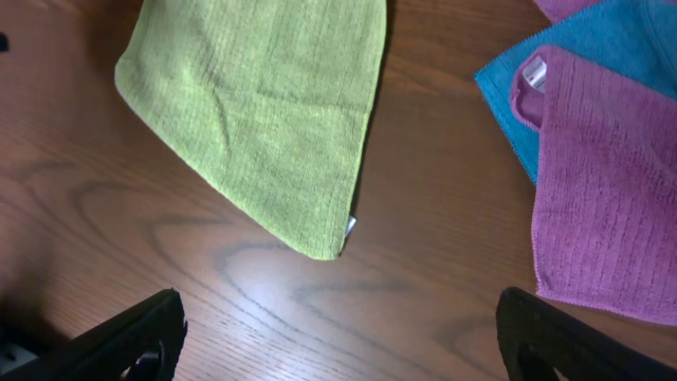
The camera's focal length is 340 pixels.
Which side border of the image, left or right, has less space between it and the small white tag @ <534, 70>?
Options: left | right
right
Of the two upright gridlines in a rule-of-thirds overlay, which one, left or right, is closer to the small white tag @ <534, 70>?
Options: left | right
right
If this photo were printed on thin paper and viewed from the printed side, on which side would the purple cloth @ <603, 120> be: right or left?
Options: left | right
right
